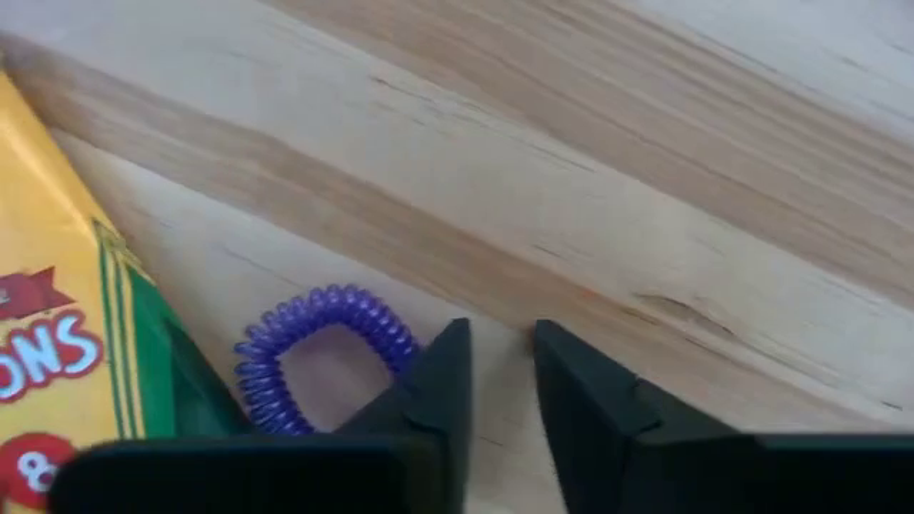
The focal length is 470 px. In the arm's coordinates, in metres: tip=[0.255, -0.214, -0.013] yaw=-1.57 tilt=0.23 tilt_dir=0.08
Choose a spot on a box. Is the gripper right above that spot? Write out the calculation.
Box: pixel (59, 356)
Where the gripper would land: (511, 335)
Offset right in the image ≈ -0.095 m
Offset up in the image ≈ -0.001 m
Image right, in the arm's axes = (cos(yaw), sin(yaw)) = (cos(-1.57), sin(-1.57)) = (0.001, -1.000)
Image up, in the arm's axes = (-sin(yaw), cos(yaw)) = (1.000, 0.001)
Move = offset right * image right + offset up * image up = -0.095 * (0.001, -1.000) + (-0.001) * (1.000, 0.001) = (-0.001, 0.095) m
New position = tip + move = (0.255, -0.214) + (-0.001, 0.095) = (0.254, -0.119) m
Distance to move = sqrt((-0.001)^2 + 0.095^2) = 0.095 m
Lined up (within 0.02 m)? 0.095 >= 0.02, so no
